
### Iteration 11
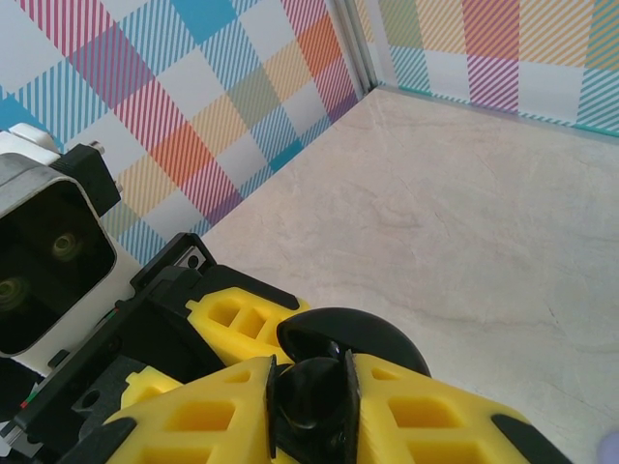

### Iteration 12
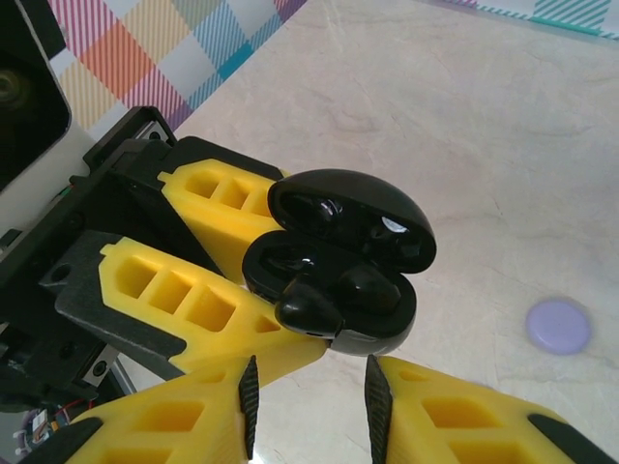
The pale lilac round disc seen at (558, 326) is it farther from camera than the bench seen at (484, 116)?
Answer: no
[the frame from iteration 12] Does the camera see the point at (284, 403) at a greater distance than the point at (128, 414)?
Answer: yes
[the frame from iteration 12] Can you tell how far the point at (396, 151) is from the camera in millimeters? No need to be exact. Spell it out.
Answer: four hundred ninety-nine millimetres
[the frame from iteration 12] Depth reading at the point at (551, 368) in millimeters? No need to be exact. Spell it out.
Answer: three hundred forty millimetres
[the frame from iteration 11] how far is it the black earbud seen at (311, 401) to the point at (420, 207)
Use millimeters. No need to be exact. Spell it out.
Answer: five hundred two millimetres
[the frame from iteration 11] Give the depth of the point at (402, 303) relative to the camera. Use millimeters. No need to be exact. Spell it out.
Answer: four hundred sixty-six millimetres
